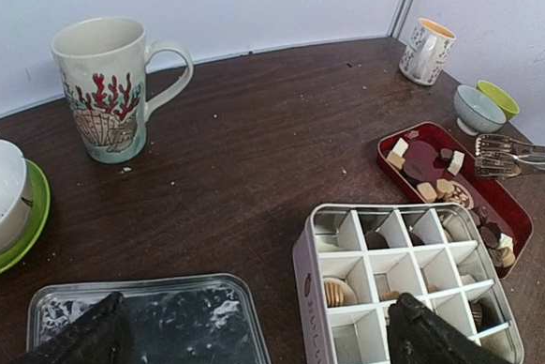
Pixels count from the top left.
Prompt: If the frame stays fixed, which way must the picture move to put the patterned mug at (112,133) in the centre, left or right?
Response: right

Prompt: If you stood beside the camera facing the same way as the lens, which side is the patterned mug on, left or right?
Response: left

